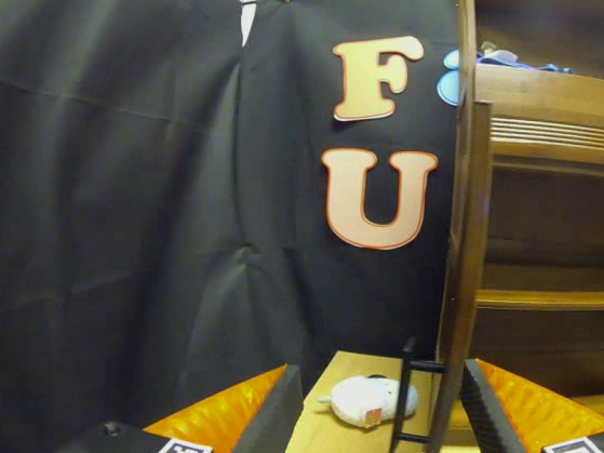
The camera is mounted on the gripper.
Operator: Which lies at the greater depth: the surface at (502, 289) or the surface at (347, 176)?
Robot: The surface at (347, 176).
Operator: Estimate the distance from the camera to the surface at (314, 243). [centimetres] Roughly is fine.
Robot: Roughly 105 cm.
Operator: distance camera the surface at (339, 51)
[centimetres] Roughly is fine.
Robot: Roughly 97 cm.
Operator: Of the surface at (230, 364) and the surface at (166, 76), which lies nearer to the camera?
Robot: The surface at (166, 76).
